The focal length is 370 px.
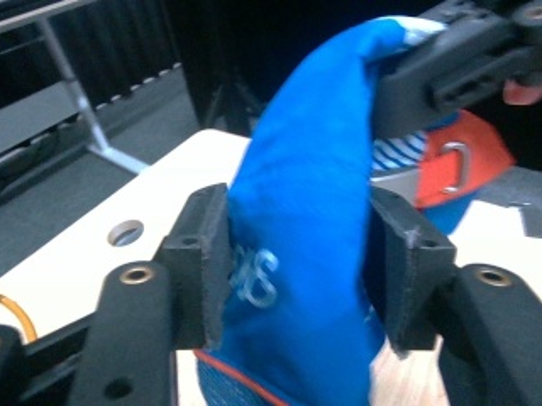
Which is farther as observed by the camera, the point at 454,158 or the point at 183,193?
the point at 183,193

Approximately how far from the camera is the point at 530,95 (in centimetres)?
12.3

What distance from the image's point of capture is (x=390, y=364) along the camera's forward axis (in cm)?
31.1

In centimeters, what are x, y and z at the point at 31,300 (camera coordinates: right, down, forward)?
(-27.5, 11.2, 40.9)

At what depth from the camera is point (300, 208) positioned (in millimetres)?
97

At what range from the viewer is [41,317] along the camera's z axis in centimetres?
38.9

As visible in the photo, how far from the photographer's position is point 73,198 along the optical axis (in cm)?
157.6

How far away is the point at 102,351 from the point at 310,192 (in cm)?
6.2

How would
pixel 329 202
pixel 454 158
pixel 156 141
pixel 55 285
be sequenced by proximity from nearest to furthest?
pixel 329 202 < pixel 454 158 < pixel 55 285 < pixel 156 141

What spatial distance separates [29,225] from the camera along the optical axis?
1473mm

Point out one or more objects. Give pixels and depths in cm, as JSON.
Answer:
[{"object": "cloth", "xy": [307, 229], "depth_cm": 9.6}, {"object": "metal buckle", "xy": [456, 166], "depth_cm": 13.9}]

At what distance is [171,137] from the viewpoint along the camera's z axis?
1.849m

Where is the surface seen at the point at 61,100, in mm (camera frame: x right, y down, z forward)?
(-916, -449, 1571)

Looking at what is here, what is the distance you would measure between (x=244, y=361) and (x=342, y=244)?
1.85 inches

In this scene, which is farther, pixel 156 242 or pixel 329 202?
pixel 156 242

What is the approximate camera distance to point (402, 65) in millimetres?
103

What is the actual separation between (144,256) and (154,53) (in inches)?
89.33
